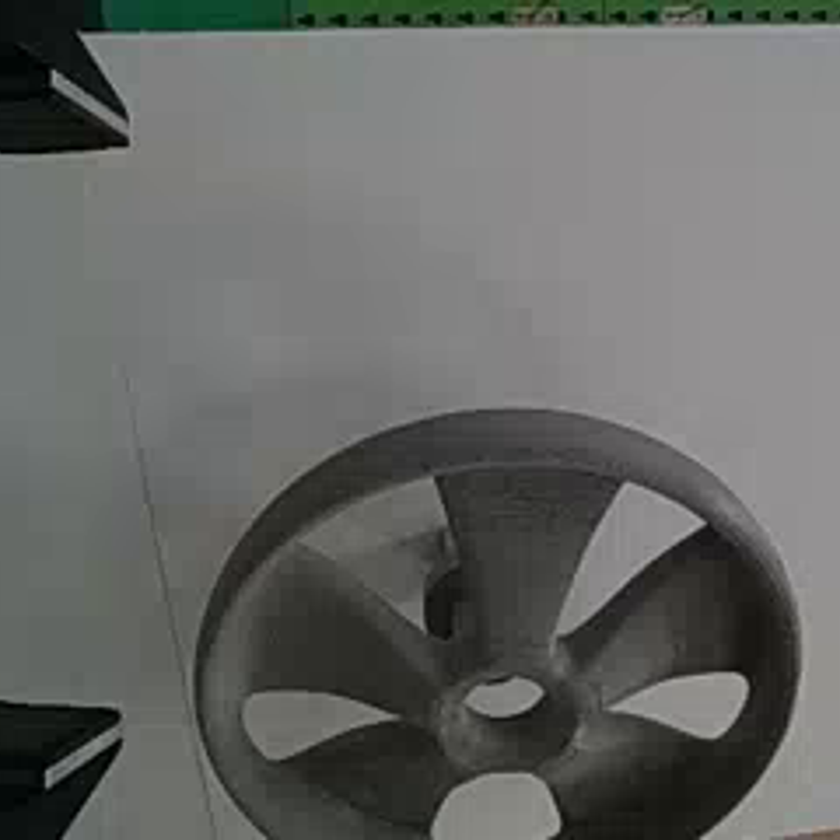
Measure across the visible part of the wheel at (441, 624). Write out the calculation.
True span ≈ 26.7 cm
Opposite edges: (204, 624), (796, 624)
Apparent span = 796 - 204 = 592 px
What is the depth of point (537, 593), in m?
0.35
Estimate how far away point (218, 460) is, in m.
0.46
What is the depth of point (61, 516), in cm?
45.6
